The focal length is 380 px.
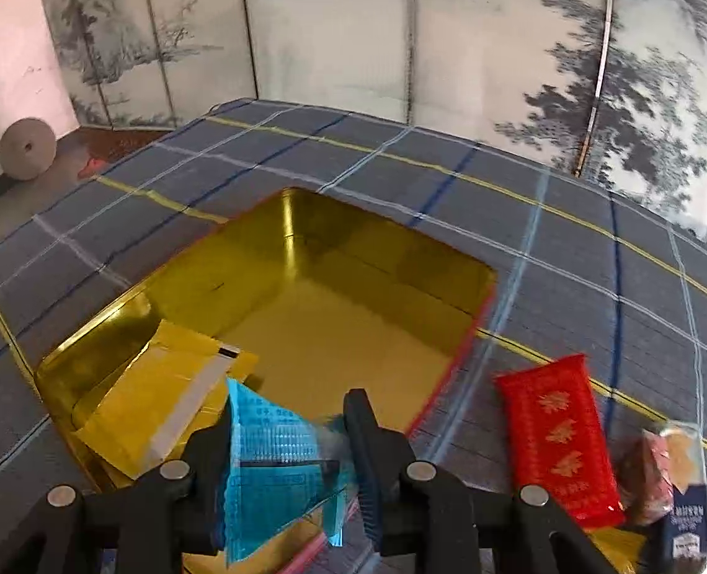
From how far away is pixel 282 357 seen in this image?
0.235 metres

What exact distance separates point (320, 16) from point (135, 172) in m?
0.775

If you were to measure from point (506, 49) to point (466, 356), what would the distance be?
84.6 cm

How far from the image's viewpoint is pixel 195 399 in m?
0.187

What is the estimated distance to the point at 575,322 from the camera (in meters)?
0.265

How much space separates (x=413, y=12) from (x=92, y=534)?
1074 millimetres

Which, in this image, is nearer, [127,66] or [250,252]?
[250,252]

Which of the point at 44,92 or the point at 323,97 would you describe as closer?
the point at 323,97

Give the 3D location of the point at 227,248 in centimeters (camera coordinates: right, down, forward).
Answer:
(-9.0, -2.8, 26.3)

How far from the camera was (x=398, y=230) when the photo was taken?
0.851ft

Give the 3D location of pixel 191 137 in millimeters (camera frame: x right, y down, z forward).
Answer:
(-238, -230, 510)

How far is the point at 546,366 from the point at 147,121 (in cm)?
178.5

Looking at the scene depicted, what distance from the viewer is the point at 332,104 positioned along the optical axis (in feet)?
3.481

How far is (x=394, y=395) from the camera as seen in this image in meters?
0.219

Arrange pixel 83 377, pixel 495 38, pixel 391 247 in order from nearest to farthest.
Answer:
1. pixel 83 377
2. pixel 391 247
3. pixel 495 38

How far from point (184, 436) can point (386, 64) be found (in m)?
1.030

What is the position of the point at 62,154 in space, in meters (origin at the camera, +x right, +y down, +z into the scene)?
(-2.170, -1.053, 2.154)

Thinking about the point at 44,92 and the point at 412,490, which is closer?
the point at 412,490

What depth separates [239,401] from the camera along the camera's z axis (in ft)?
0.322

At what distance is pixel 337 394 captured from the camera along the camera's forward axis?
218mm

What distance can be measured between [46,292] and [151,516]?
32.3cm

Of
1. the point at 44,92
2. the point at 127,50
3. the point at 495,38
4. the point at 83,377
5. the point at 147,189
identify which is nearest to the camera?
the point at 83,377

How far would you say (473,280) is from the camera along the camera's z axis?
24.1cm
